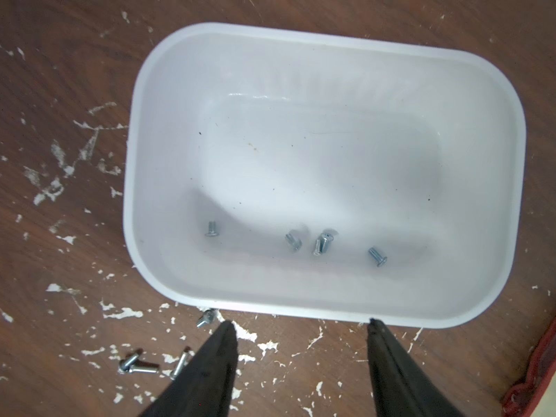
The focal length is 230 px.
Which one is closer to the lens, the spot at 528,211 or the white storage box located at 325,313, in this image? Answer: It's the white storage box located at 325,313.
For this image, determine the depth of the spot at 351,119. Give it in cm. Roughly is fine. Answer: Roughly 20 centimetres from the viewpoint.
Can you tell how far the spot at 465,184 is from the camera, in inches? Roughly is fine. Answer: The spot at 465,184 sits about 7 inches away.
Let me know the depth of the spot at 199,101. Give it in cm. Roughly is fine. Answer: Around 19 centimetres.
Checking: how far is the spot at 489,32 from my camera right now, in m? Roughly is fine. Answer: 0.19 metres.
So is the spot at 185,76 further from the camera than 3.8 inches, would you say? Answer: yes
